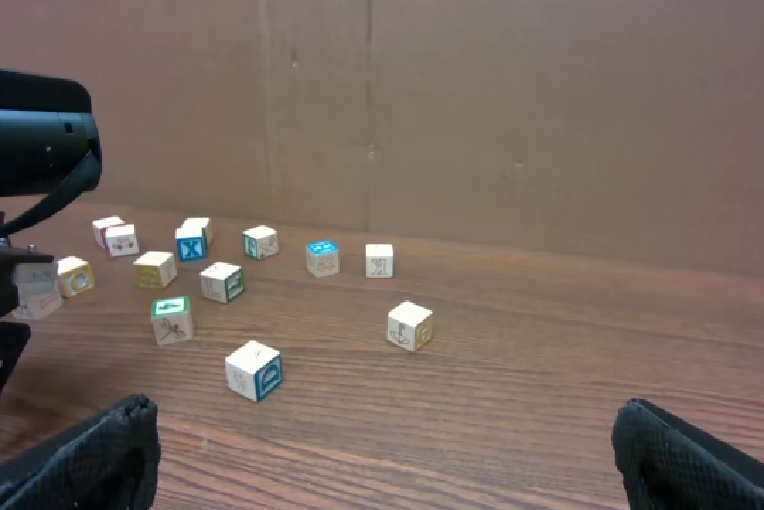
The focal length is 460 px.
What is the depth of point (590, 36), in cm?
50.6
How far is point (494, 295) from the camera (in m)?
0.505
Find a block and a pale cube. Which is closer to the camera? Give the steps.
Block: pixel (253, 369), depth: about 34.0 cm
Pale cube: pixel (171, 316), depth: about 40.1 cm
Depths: 34.0 < 40.1
Closer: block
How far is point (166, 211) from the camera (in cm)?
70.7
